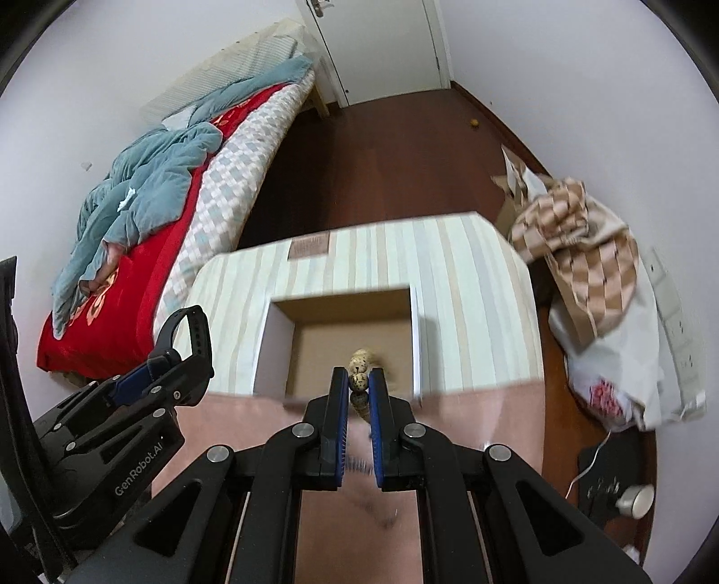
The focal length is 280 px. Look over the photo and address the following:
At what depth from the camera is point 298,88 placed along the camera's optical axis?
114.9cm

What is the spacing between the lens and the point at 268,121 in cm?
91.5

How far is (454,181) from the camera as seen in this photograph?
1.095m

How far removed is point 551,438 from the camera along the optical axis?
54.3cm

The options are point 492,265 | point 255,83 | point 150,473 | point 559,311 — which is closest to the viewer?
point 150,473

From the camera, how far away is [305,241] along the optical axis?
472 millimetres

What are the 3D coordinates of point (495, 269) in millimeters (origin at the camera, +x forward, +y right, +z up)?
(341, 187, 49)

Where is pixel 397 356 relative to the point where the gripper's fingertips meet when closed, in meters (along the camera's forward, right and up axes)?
(0.200, 0.047, -0.025)

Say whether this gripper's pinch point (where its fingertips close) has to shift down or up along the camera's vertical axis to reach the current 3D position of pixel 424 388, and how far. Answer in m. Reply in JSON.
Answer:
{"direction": "down", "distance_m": 0.059}

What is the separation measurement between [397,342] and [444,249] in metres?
0.152

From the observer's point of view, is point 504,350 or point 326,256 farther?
point 326,256

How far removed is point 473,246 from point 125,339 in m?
0.703

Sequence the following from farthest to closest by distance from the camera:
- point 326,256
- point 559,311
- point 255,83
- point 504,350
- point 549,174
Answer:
1. point 255,83
2. point 549,174
3. point 559,311
4. point 326,256
5. point 504,350

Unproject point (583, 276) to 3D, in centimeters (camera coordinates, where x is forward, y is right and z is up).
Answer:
(52.7, 57.4, 7.4)

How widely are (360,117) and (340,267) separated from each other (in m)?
1.800

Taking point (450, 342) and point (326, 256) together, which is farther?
point (326, 256)

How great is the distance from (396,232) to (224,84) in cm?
215.9

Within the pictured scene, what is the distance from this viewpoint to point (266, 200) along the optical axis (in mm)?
1398

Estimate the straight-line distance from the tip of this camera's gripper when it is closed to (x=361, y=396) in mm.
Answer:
7

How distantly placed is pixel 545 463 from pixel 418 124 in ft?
5.855

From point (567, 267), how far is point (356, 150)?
4.227 feet

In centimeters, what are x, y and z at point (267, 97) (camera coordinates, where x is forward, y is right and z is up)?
(108.9, -47.0, 108.8)

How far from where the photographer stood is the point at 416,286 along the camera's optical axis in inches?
14.60

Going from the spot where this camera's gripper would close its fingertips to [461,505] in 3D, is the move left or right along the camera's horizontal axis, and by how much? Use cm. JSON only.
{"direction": "right", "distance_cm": 2.1}

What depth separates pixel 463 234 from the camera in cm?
38.2

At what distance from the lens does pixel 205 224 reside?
59.4 centimetres

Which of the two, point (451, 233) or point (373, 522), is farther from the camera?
point (451, 233)
